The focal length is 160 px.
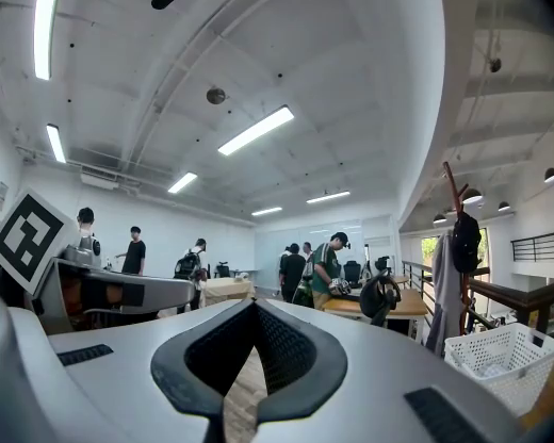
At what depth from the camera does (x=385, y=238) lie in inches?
176.04

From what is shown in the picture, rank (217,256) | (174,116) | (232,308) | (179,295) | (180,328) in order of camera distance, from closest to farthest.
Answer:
(180,328)
(232,308)
(179,295)
(174,116)
(217,256)

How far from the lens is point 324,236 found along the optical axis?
531.6cm

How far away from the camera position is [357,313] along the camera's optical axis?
1.32 m

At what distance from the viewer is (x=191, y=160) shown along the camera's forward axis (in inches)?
134.15

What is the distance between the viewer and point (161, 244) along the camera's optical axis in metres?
3.69

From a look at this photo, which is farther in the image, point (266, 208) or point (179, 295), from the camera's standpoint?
point (266, 208)

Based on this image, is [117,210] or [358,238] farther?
[358,238]

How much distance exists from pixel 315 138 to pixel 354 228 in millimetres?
3050

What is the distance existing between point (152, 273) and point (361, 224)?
620.6 centimetres

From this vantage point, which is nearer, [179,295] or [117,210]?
[179,295]

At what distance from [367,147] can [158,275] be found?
6274 millimetres

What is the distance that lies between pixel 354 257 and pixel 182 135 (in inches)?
216.04

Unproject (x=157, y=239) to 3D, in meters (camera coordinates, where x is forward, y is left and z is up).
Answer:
(3.607, 3.209, -0.488)

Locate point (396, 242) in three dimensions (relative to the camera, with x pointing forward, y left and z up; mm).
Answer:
(4233, -3537, -604)

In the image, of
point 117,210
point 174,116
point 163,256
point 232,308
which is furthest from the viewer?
point 163,256

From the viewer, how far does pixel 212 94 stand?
124.7 centimetres

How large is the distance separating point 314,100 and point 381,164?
3.09m

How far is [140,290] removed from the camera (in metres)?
0.10

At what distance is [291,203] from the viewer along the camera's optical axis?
604.2 cm

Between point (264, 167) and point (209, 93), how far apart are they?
306.3cm

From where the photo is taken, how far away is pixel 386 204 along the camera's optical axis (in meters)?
4.59

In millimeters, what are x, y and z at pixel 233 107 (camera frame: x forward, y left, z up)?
(2240, 664, 1893)
